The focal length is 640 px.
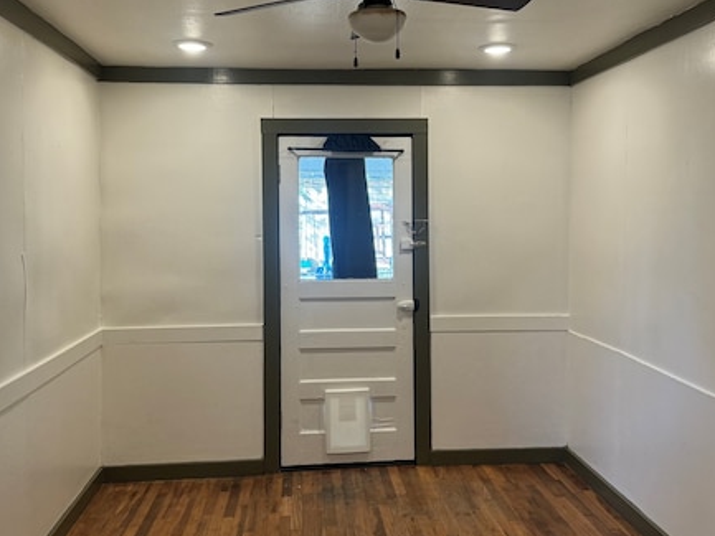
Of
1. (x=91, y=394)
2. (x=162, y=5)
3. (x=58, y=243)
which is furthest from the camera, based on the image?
(x=91, y=394)

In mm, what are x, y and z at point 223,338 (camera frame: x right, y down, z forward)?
(-801, 421, 3858)

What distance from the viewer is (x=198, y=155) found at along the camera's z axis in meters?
3.78

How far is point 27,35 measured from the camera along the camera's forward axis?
2641mm

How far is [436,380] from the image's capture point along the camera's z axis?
3994 mm

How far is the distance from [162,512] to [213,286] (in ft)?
4.11

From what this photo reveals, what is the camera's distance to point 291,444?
3.97 metres

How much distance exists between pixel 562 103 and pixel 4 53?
3.03m

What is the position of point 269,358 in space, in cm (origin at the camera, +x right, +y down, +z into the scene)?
(-53, 54, 389)

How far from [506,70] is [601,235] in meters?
1.17

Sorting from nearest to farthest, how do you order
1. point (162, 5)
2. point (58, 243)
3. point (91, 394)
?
point (162, 5), point (58, 243), point (91, 394)

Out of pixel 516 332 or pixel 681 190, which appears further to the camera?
pixel 516 332

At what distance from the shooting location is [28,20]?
2.62m

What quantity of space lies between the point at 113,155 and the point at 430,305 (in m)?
2.10

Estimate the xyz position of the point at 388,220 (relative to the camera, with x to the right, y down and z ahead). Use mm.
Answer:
(195, -299, 3918)

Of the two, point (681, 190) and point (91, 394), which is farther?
point (91, 394)

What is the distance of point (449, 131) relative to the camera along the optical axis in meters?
3.87

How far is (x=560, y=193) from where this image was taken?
13.0 ft

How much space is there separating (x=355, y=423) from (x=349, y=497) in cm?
48

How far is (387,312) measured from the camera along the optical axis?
3.95 m

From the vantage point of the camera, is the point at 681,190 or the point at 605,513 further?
the point at 605,513

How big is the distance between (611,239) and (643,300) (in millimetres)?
455

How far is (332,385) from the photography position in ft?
13.0
